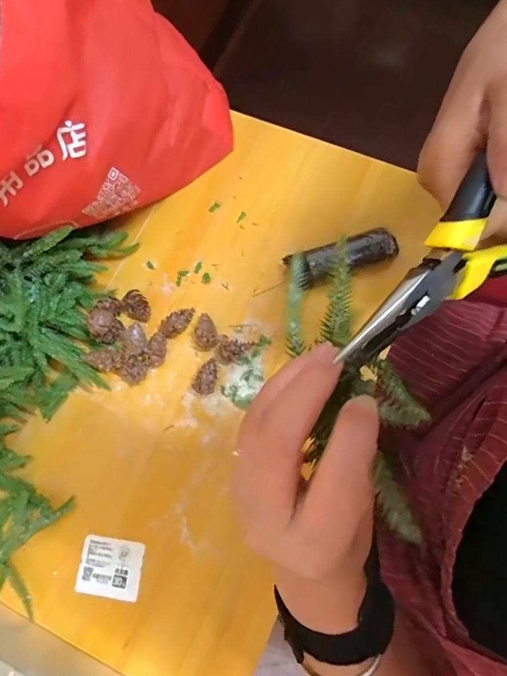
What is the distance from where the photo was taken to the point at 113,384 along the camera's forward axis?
1.412ft

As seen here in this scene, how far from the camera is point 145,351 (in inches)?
16.58

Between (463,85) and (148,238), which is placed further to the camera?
(148,238)

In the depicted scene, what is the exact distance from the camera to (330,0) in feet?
1.913

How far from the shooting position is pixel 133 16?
1.202 feet

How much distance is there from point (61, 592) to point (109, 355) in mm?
221

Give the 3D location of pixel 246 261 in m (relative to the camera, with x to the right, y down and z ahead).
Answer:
(-0.007, -0.083, 0.456)

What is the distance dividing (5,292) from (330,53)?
2.045 feet

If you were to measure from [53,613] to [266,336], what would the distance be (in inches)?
12.64

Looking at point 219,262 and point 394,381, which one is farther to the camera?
point 219,262

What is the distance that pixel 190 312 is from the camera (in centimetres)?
42.8

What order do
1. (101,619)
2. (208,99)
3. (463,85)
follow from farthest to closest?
(208,99) > (101,619) > (463,85)

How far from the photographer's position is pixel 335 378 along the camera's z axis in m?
0.162

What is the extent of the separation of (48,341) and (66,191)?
0.464ft

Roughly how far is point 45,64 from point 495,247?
29.9 cm

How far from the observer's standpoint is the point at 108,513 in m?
0.400

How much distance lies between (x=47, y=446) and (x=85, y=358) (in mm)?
96

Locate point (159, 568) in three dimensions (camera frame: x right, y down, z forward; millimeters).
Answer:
(-87, 211, 385)

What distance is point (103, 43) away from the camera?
0.337 meters

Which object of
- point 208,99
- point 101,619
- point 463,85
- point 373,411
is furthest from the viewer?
point 208,99

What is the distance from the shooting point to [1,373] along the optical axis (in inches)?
14.52

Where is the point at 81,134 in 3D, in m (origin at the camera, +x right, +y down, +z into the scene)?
(-0.131, -0.155, 0.321)
